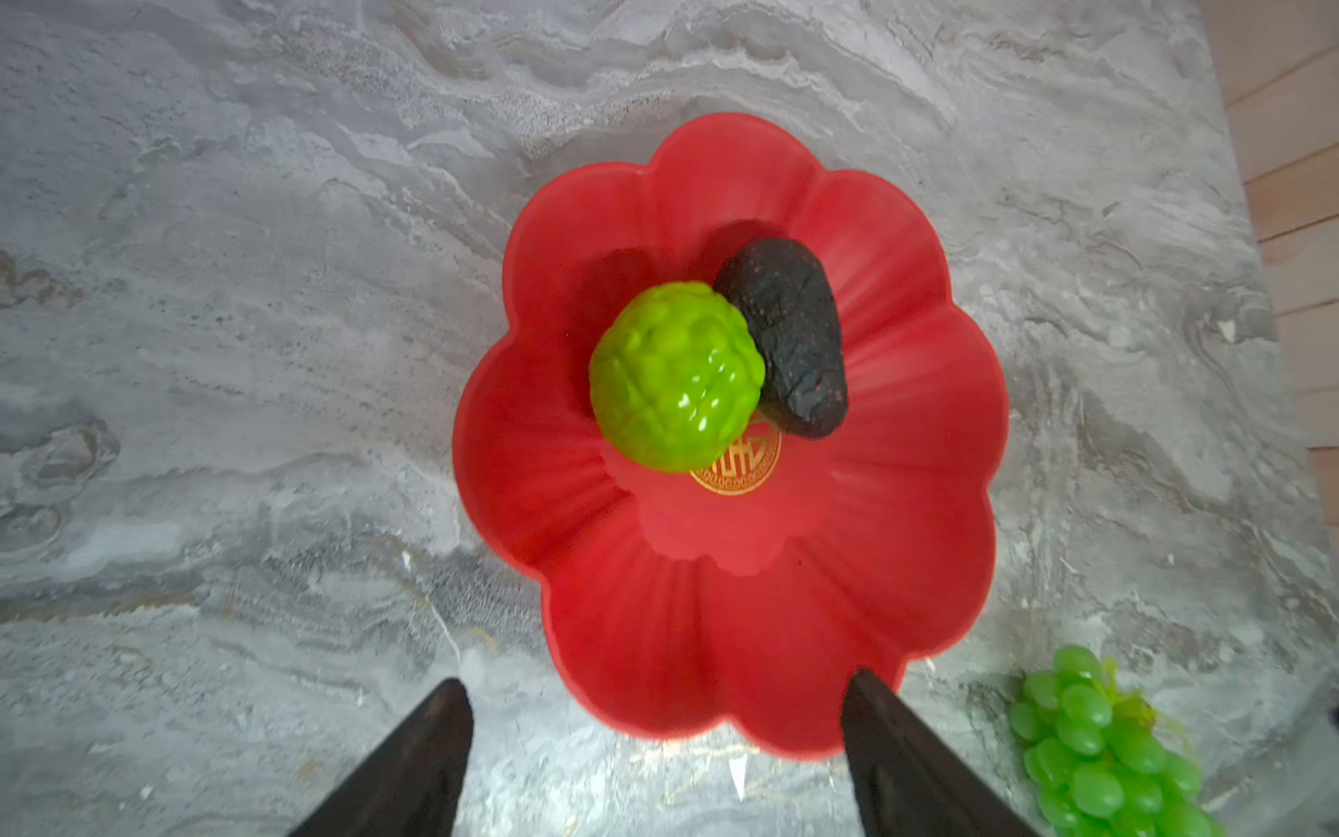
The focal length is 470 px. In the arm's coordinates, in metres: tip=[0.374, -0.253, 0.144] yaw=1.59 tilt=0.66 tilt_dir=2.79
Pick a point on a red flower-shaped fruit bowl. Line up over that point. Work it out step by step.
Red flower-shaped fruit bowl: at (724, 637)
Going straight down, the gripper lands at: (587, 609)
Offset right in the picture ≈ 0.064 m
Offset up in the picture ≈ -0.018 m
Picture right, in the arm's axes = (cos(yaw), sin(yaw)) = (cos(1.59), sin(1.59)) = (-0.019, 1.000)
Picture up, in the arm's axes = (-sin(yaw), cos(yaw)) = (-1.000, -0.019)
Move = offset right * picture right + offset up * picture up = 0.064 * (-0.019, 1.000) + (-0.018) * (-1.000, -0.019) = (0.017, 0.064) m
Goal = tip + move = (0.374, -0.253) + (0.017, 0.064) = (0.391, -0.189) m
Length of the move = sqrt(0.017^2 + 0.064^2) = 0.066 m
Lined up before the move (within 0.02 m)? 0.066 >= 0.02, so no
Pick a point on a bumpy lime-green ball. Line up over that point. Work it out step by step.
Bumpy lime-green ball: at (677, 377)
Going straight down, the gripper lands at: (587, 609)
Offset right in the picture ≈ 0.027 m
Offset up in the picture ≈ 0.079 m
Picture right, in the arm's axes = (cos(yaw), sin(yaw)) = (cos(1.59), sin(1.59)) = (-0.019, 1.000)
Picture up, in the arm's axes = (-sin(yaw), cos(yaw)) = (-1.000, -0.019)
Move = offset right * picture right + offset up * picture up = 0.027 * (-0.019, 1.000) + 0.079 * (-1.000, -0.019) = (-0.080, 0.025) m
Goal = tip + move = (0.374, -0.253) + (-0.080, 0.025) = (0.294, -0.228) m
Length of the move = sqrt((-0.080)^2 + 0.025^2) = 0.084 m
Lined up before the move (within 0.02 m)? 0.084 >= 0.02, so no
